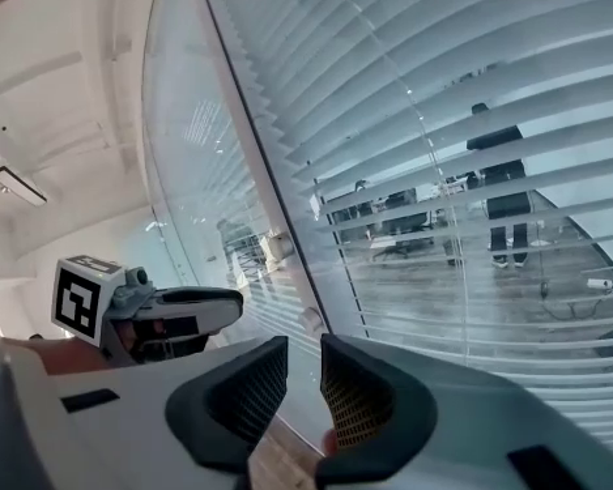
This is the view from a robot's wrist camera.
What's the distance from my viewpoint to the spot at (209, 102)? 0.316 m
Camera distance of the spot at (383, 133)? 0.147 m
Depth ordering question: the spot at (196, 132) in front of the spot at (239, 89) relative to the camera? no
